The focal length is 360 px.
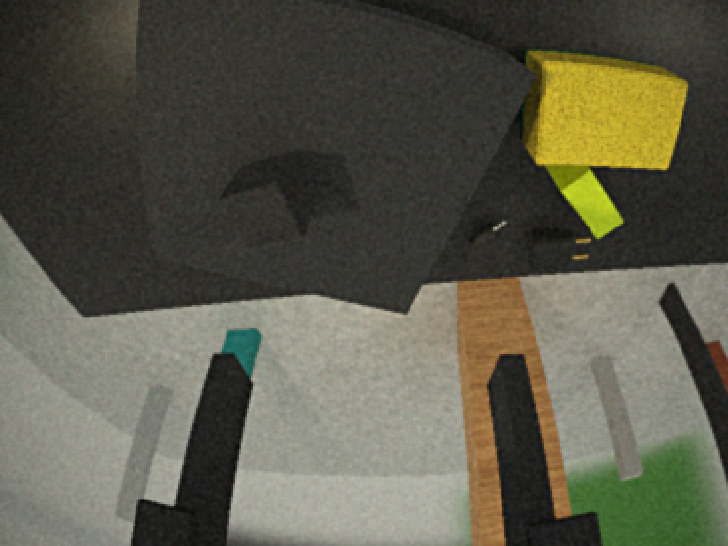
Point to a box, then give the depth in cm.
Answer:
(345, 119), 16.8 cm

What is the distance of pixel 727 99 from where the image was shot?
156mm

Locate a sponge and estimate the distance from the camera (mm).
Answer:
(600, 111), 164 mm

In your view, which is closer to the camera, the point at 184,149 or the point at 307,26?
the point at 307,26

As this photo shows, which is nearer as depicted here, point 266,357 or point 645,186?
point 645,186

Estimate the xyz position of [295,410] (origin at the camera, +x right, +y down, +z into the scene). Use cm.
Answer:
(-54.8, 105.9, 264.8)

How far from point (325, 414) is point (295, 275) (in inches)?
104.64

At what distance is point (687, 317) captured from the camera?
1231 mm

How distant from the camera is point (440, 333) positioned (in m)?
1.813

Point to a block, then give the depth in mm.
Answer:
[586, 198], 209 mm

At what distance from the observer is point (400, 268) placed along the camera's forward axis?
0.774 ft

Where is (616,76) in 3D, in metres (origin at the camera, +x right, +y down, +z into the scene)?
(0.136, -0.115, 0.147)

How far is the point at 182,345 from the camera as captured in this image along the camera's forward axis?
210.0 centimetres

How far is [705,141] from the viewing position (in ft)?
0.611

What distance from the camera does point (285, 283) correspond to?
254 millimetres

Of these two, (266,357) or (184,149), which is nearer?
(184,149)

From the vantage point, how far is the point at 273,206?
0.548 ft

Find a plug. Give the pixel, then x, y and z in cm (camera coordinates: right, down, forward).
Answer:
[485,234], at (9.6, -3.2, 27.5)

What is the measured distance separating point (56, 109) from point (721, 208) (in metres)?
0.611

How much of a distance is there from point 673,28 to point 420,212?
0.226 m

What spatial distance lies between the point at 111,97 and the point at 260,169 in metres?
0.171
